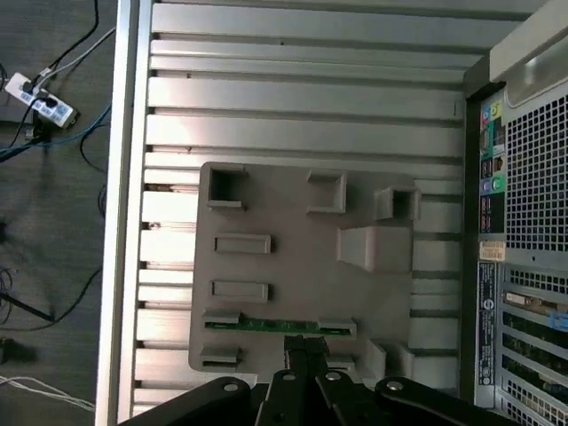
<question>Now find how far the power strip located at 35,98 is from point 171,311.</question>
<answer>112.9 cm</answer>
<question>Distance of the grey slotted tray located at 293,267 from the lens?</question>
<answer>34.9 cm</answer>
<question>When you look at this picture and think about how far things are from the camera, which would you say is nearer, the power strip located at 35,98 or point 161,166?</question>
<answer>point 161,166</answer>
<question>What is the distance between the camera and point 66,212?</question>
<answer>117.9 cm</answer>
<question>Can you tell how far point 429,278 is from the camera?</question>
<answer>36.1 cm</answer>
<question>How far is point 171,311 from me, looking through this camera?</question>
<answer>35.4 cm</answer>
